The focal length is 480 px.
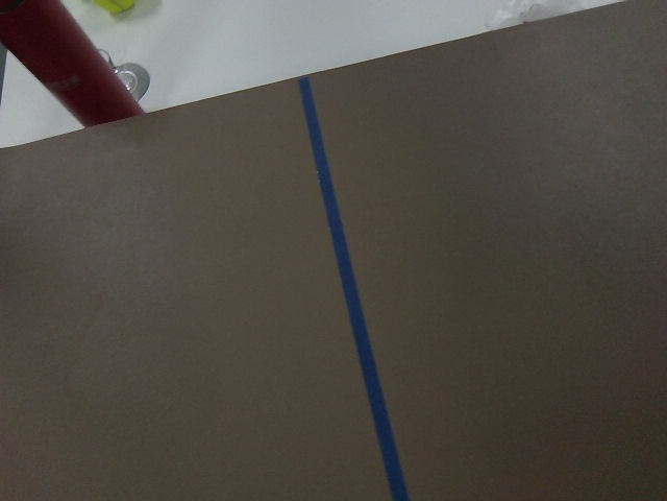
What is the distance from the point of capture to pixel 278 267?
1.212 feet

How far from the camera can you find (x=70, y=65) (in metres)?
0.450

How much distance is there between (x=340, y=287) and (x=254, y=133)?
0.162m

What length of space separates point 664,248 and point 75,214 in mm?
458

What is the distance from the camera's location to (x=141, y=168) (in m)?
0.422

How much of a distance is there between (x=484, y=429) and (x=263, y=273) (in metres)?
0.188

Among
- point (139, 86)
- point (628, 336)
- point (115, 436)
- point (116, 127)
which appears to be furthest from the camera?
point (139, 86)

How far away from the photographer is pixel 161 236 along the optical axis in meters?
0.394

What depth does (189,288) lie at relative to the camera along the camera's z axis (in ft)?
1.223

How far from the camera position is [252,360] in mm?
345

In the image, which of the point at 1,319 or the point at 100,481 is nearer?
the point at 100,481

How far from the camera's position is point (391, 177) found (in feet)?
1.267

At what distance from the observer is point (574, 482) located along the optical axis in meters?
0.292

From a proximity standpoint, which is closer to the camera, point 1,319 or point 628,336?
point 628,336

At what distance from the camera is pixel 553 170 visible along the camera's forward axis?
14.55 inches

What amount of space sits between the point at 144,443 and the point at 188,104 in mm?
287

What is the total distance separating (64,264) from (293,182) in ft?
0.655

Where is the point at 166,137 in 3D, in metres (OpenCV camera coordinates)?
(-0.149, -0.103, 0.431)

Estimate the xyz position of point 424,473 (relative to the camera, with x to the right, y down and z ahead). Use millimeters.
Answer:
(57, 139, 305)

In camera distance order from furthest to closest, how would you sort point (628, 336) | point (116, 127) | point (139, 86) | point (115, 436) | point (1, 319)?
point (139, 86)
point (116, 127)
point (1, 319)
point (115, 436)
point (628, 336)

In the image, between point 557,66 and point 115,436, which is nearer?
point 115,436

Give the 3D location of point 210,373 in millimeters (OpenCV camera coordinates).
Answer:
(-88, 86, 346)

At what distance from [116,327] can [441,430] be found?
0.249m
